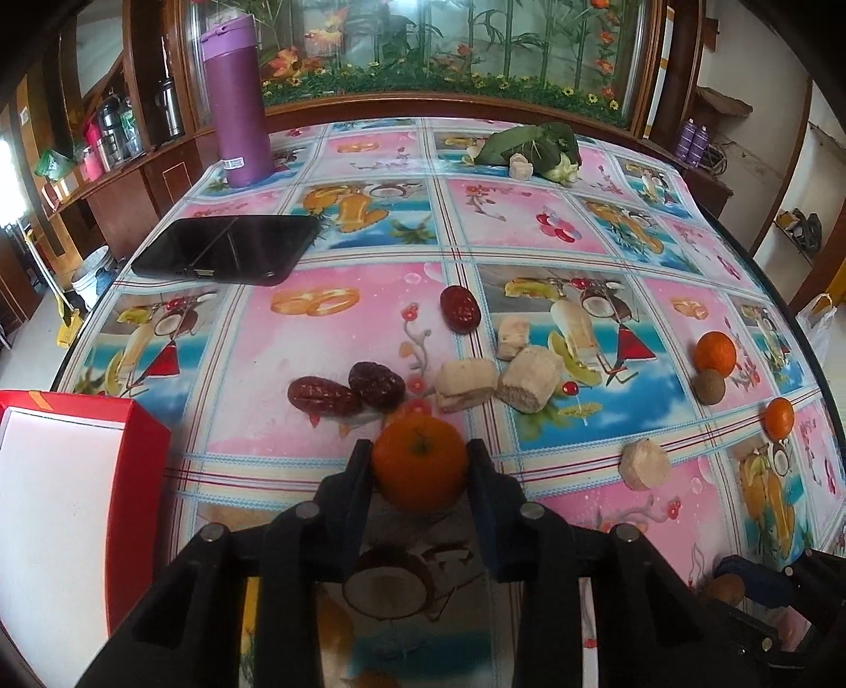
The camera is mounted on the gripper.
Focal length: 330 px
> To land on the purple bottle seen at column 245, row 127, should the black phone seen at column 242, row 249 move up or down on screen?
Up.
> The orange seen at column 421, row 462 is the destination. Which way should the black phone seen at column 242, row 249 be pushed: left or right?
Right.
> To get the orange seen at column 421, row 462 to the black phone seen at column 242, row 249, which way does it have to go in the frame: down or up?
Up.
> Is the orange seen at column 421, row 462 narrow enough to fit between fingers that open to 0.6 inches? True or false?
False.
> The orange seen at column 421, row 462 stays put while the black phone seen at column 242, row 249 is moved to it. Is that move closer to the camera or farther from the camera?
Closer.
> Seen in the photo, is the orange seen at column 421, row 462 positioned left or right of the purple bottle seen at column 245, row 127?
Right.
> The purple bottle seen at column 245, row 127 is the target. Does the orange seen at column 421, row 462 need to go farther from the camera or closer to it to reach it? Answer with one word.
Farther.
